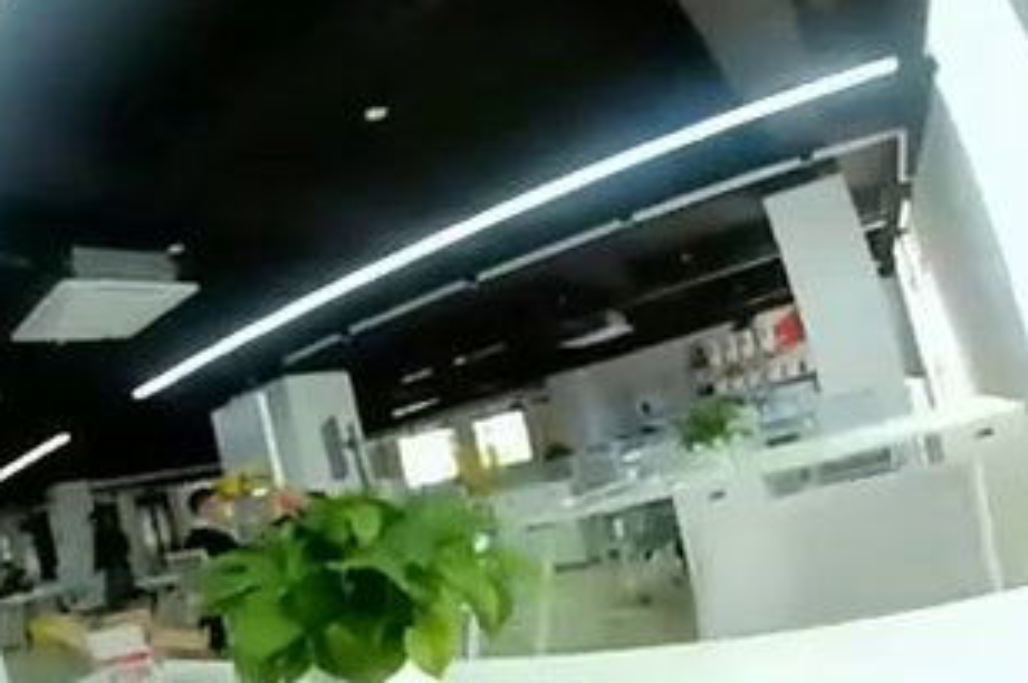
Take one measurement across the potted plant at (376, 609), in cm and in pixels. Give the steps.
Physical size ≈ 24.1 cm
Endpoints: (260, 537), (453, 657)
Size in the image = √((453 − 260)² + (657 − 537)²) = 227 px
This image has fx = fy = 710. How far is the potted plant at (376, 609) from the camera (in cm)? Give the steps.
Depth = focal length × physical size / size in the image = 710 × 24.1 / 227 = 75.4 cm
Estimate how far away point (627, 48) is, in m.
2.737
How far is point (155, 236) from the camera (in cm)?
358.5
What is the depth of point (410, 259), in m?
4.327
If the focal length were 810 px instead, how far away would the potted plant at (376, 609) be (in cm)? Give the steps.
Depth = focal length × physical size / size in the image = 810 × 24.1 / 227 = 86.0 cm
